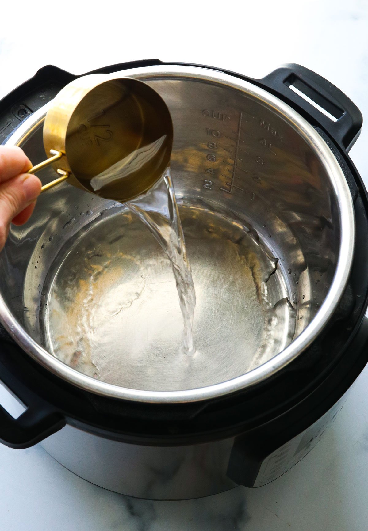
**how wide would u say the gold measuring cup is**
About 0.071 m.

